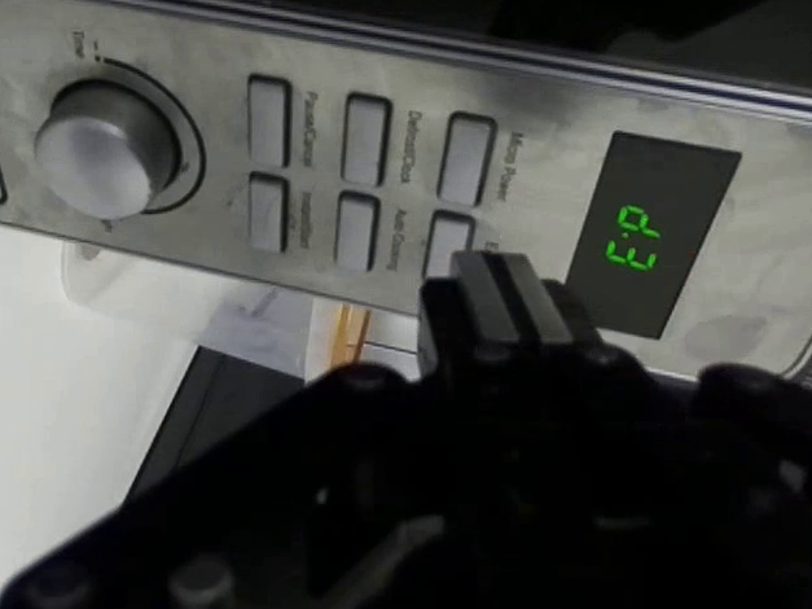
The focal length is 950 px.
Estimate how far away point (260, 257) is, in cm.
23.4
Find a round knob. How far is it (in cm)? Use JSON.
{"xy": [105, 143], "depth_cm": 20.6}
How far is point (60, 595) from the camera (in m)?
0.09
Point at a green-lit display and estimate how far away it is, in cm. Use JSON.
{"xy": [635, 220], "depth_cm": 19.9}
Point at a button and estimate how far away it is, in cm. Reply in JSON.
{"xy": [468, 127], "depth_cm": 19.2}
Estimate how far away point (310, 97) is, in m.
0.20
